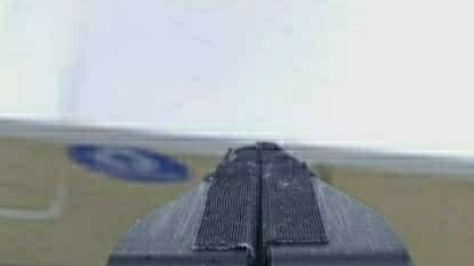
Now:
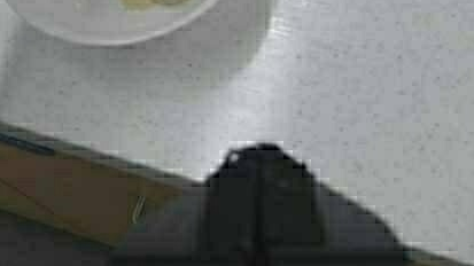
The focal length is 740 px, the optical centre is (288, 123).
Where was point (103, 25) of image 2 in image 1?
out of view
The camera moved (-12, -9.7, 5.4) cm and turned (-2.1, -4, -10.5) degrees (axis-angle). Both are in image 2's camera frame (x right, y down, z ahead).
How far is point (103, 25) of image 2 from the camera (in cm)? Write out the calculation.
In image 1: out of view, so can't triangulate
Depth: about 40.1 cm
